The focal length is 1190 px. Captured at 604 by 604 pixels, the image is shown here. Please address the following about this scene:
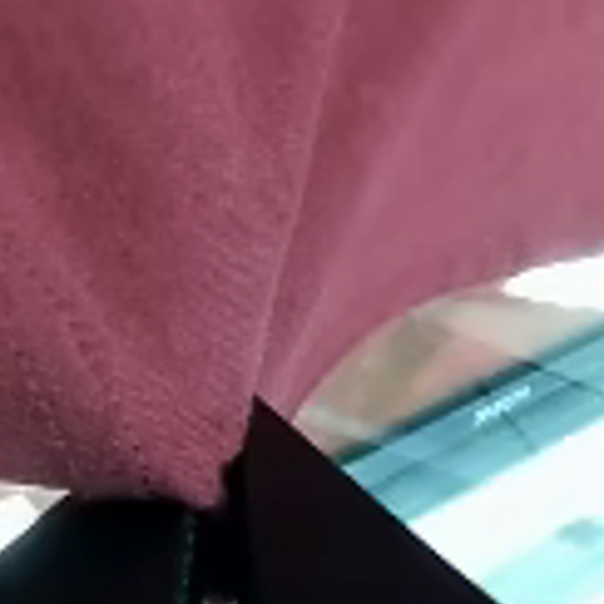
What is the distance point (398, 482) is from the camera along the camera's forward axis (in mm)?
420

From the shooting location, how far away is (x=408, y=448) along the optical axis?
418 mm

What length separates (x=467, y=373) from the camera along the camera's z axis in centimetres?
42.6

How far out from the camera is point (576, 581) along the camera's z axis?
0.502 metres

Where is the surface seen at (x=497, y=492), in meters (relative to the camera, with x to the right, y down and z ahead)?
(0.072, 0.070, 0.450)

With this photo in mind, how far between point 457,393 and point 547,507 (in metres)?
0.077

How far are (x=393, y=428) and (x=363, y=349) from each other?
0.123 feet

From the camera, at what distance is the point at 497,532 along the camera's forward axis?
45.8 cm

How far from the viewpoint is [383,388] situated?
1.323ft

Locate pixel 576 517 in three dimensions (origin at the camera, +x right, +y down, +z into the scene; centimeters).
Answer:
(10.9, 8.5, 48.6)

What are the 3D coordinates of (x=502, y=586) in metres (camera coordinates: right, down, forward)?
(0.077, 0.110, 0.471)

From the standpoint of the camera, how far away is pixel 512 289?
425mm

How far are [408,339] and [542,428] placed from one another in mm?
83

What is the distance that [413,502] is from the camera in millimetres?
426

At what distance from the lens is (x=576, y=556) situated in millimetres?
496
